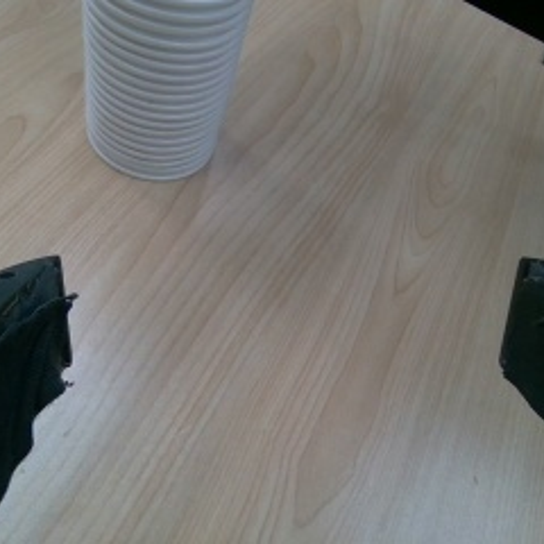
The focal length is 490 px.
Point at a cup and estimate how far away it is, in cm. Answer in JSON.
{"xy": [164, 44], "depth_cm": 19.9}
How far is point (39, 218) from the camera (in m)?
0.24
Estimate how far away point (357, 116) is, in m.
0.33
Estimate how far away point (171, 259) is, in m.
0.24
